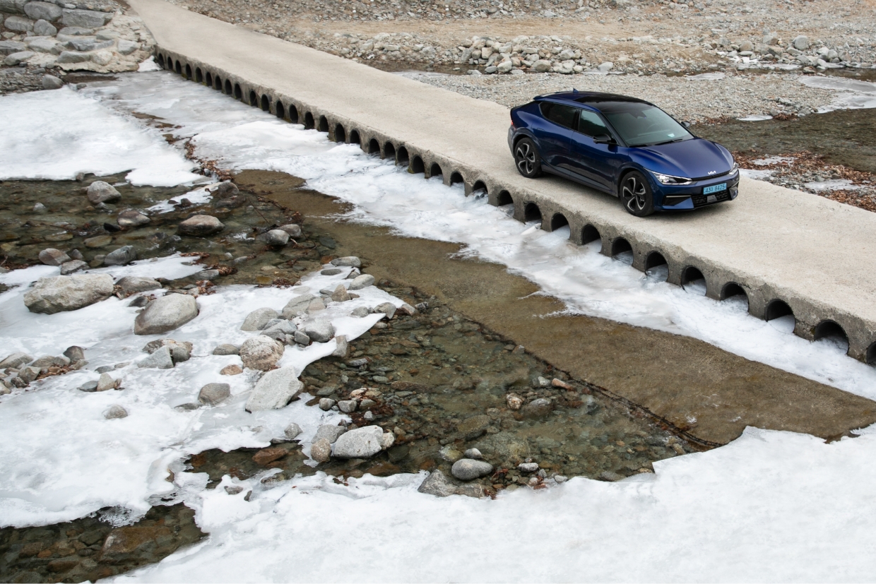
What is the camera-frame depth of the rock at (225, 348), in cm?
1013.3
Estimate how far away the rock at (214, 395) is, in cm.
917.2
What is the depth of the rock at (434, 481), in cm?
768.0
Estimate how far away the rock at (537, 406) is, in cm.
891.4
